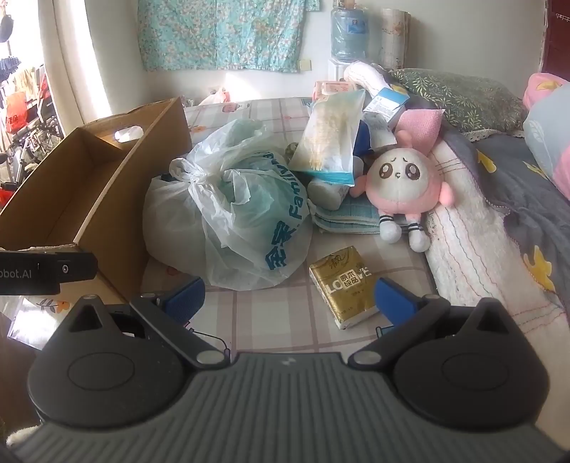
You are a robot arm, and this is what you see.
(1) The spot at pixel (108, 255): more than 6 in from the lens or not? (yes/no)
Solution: yes
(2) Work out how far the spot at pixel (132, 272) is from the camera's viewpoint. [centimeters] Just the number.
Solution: 27.8
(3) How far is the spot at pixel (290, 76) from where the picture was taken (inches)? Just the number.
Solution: 71.3
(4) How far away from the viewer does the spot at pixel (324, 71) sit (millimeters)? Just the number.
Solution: 1778
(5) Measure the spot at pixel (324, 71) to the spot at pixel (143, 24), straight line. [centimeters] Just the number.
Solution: 147.2
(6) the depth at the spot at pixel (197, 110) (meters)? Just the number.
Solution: 0.691
